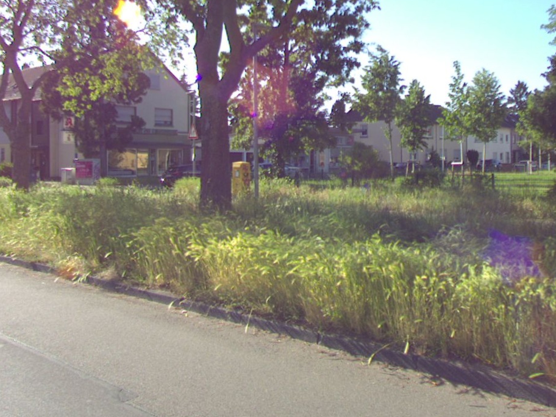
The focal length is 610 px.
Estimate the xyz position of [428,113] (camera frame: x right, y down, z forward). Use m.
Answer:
(9.35, -5.74, 36.94)

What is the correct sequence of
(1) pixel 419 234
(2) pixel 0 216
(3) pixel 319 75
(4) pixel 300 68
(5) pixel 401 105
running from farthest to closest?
(5) pixel 401 105 → (4) pixel 300 68 → (3) pixel 319 75 → (2) pixel 0 216 → (1) pixel 419 234

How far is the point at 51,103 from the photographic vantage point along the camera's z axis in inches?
1516

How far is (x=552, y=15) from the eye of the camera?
29.3 m

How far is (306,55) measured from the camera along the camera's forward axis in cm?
2237

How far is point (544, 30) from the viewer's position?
1146 inches

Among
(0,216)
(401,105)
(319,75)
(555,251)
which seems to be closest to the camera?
(555,251)

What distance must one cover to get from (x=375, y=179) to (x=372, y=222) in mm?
11130

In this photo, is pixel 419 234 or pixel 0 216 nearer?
pixel 419 234

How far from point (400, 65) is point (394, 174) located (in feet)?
43.2

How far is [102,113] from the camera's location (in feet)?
130

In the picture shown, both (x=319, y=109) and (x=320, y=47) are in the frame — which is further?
(x=319, y=109)

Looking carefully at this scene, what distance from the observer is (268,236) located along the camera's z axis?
853cm

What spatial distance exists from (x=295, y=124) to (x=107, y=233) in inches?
577

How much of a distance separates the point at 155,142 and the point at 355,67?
29.4 meters

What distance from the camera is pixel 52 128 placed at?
154ft

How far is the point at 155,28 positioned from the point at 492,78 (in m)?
27.2

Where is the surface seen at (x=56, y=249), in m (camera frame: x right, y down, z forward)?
(-3.49, 0.61, 9.93)

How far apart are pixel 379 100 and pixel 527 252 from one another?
25952 millimetres

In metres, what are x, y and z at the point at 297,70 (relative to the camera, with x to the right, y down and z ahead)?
(0.76, -5.24, 23.42)

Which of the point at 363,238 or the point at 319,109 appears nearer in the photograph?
the point at 363,238

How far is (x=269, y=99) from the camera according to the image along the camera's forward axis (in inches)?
861

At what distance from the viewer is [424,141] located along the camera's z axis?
3697 cm
